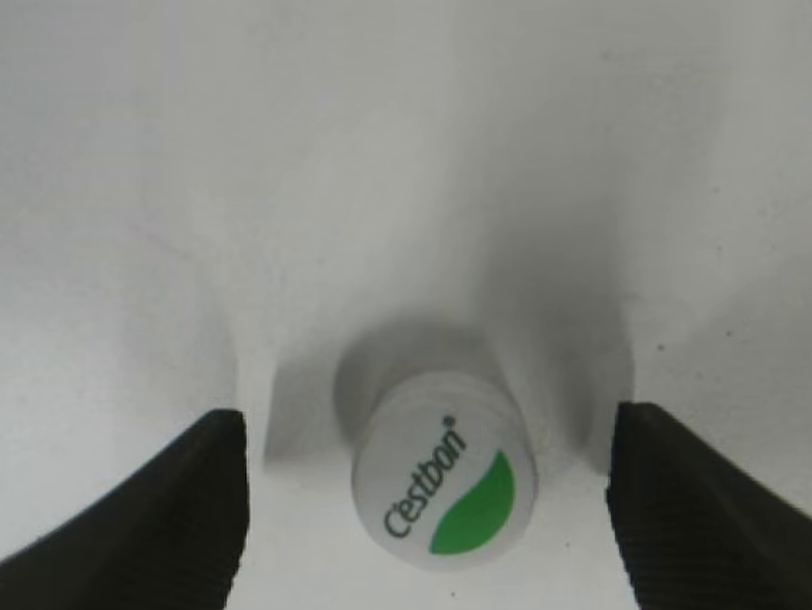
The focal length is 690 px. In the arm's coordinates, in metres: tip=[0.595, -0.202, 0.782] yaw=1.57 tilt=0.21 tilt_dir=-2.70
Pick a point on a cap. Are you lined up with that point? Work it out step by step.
Cap: at (444, 481)
Spot straight below the gripper: (431, 460)
Gap right in the image ≈ 0.003 m
Gap up in the image ≈ 0.004 m
Image right, in the arm's axes = (cos(yaw), sin(yaw)) = (cos(1.57), sin(1.57)) = (0.001, 1.000)
Image up, in the arm's axes = (-sin(yaw), cos(yaw)) = (-1.000, 0.001)
Move = gap right · image right + gap up · image up = 0.003 · (0.001, 1.000) + 0.004 · (-1.000, 0.001) = (-0.004, 0.003) m
Target = tip + move = (0.595, -0.202) + (-0.004, 0.003) = (0.591, -0.199) m
Distance to move = √((-0.004)² + 0.003²) = 0.005 m
Lined up (within 0.02 m)? 0.005 < 0.02, so yes
